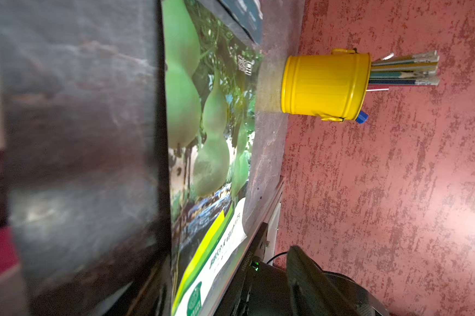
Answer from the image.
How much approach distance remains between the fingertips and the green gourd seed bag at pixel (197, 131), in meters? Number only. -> 0.031
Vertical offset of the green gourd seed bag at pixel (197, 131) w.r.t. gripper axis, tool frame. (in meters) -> up 0.052
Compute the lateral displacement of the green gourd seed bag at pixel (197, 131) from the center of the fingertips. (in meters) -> left 0.018
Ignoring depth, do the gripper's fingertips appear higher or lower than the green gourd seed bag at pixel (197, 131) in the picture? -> lower
